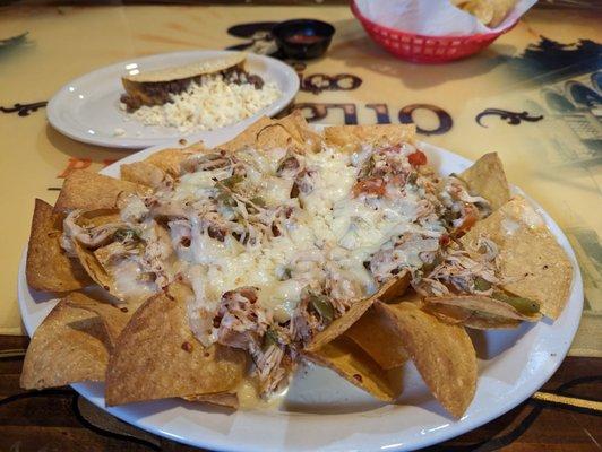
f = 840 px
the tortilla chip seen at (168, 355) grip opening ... 74mm
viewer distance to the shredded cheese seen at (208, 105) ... 721mm
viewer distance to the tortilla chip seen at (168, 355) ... 460mm
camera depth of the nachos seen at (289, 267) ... 511mm
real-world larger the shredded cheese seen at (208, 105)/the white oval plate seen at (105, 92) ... The white oval plate
